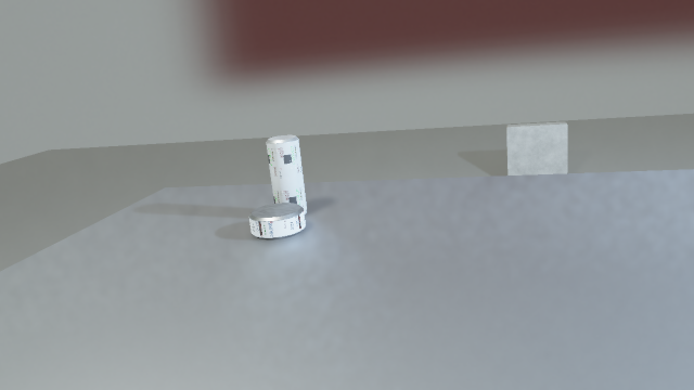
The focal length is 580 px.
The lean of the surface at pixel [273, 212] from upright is 89°.
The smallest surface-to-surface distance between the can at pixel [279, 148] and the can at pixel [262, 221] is 0.011 metres.
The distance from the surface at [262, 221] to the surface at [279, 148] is 0.131 metres.
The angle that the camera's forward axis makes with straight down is 75°.
